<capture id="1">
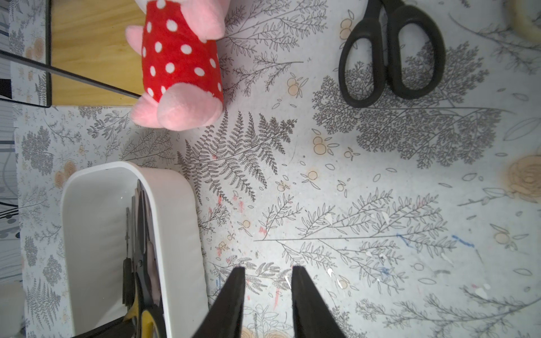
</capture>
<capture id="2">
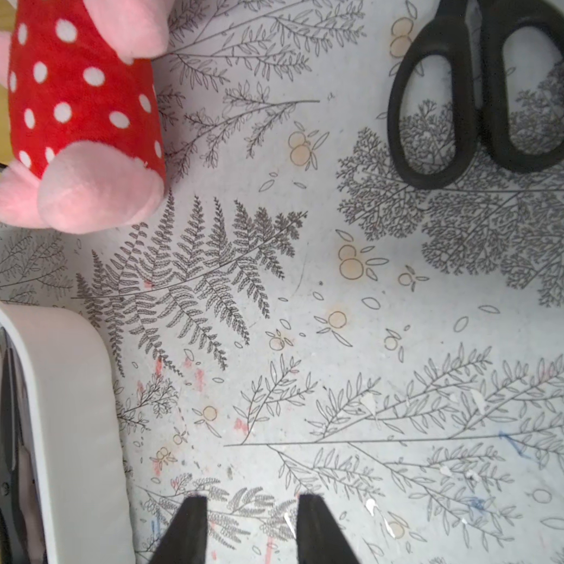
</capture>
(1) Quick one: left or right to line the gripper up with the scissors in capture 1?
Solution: right
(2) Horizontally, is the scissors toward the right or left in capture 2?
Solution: right
